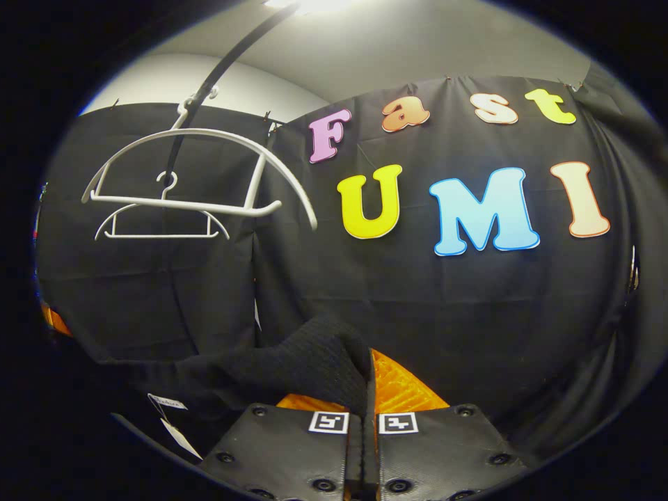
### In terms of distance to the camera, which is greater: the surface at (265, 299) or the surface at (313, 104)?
The surface at (313, 104).

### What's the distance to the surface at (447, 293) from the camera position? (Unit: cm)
Estimated at 61.4 centimeters.

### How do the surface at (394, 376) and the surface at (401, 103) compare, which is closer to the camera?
The surface at (394, 376) is closer to the camera.

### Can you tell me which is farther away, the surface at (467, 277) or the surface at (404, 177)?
The surface at (404, 177) is further.

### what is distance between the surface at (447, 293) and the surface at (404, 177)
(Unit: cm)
My estimate is 48.9 centimeters.

